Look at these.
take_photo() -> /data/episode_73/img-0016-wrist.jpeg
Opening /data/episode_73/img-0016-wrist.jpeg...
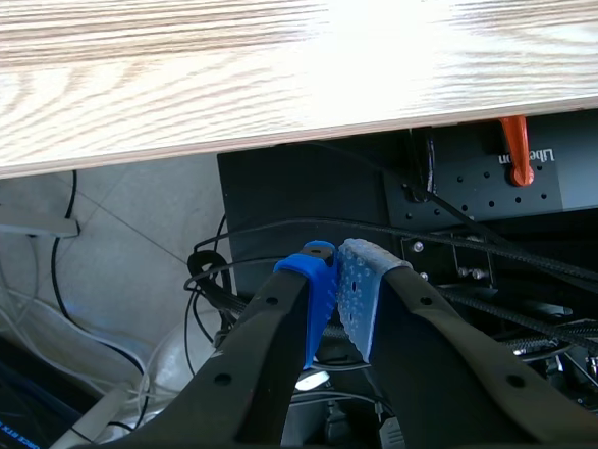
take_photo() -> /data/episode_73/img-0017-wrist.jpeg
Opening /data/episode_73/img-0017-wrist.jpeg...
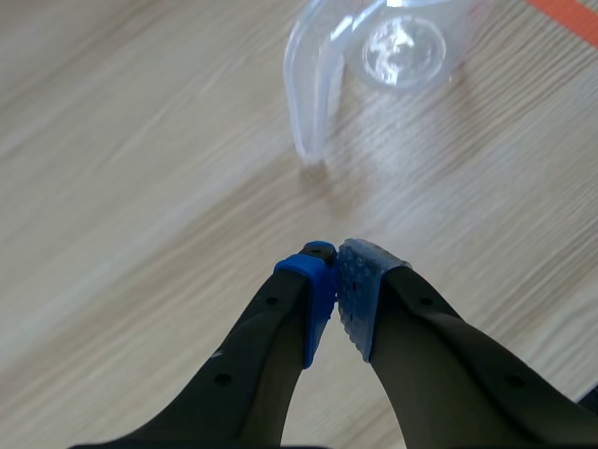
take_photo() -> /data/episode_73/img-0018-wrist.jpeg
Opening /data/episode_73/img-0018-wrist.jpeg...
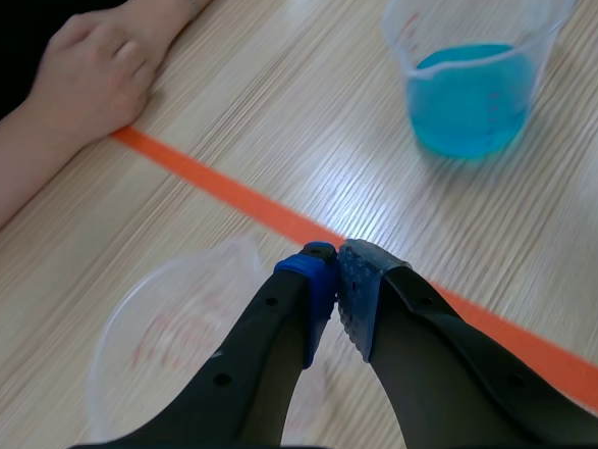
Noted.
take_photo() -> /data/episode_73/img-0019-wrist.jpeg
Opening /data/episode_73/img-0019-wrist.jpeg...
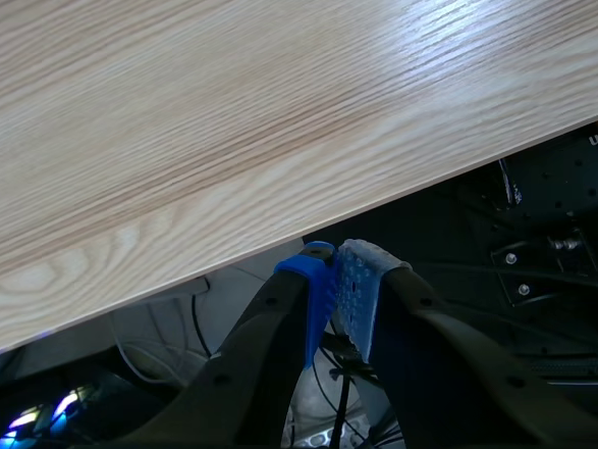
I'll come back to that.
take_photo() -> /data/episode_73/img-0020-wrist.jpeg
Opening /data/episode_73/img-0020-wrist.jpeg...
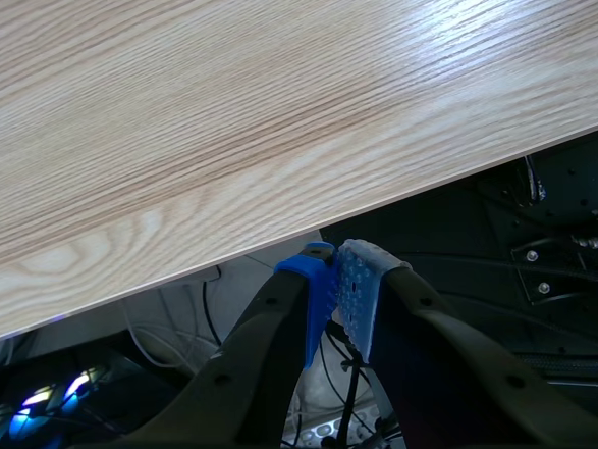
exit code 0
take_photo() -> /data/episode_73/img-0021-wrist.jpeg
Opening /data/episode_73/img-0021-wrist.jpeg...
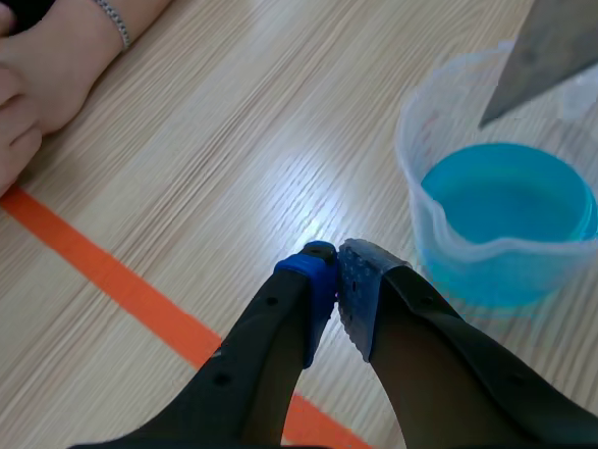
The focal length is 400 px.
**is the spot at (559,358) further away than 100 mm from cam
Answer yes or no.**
yes

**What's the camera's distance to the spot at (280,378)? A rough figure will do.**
around 83 mm

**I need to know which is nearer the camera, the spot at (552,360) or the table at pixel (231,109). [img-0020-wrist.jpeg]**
the table at pixel (231,109)

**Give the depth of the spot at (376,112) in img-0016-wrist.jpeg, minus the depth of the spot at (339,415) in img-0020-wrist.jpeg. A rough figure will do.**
-623 mm

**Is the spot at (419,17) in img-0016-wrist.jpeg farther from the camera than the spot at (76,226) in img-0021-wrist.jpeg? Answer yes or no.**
no

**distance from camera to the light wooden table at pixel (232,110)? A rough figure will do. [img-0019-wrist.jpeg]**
around 194 mm

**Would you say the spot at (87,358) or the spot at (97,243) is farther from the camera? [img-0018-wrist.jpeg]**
the spot at (97,243)

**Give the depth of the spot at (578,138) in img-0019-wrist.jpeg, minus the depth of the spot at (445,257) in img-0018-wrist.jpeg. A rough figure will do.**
118 mm

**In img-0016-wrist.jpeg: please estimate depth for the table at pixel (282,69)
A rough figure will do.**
around 165 mm

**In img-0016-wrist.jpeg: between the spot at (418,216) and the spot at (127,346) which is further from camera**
the spot at (127,346)

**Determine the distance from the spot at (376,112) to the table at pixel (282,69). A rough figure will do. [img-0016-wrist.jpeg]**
around 42 mm

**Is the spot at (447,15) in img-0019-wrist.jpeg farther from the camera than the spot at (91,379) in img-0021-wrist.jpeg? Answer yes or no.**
no

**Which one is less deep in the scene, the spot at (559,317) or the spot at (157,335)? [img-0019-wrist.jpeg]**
the spot at (559,317)

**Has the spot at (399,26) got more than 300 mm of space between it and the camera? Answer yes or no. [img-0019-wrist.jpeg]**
no

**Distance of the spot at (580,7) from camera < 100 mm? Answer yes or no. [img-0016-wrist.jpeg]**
no

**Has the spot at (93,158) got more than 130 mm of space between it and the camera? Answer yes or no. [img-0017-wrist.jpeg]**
yes

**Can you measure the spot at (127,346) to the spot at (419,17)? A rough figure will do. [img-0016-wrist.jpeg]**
around 756 mm

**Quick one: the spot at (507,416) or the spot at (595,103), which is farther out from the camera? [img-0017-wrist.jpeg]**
the spot at (595,103)

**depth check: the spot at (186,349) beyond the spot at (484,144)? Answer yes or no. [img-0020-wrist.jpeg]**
yes

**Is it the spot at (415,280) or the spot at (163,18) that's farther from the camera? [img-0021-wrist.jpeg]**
the spot at (163,18)

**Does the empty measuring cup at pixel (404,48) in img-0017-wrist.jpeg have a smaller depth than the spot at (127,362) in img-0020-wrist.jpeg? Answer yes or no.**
yes

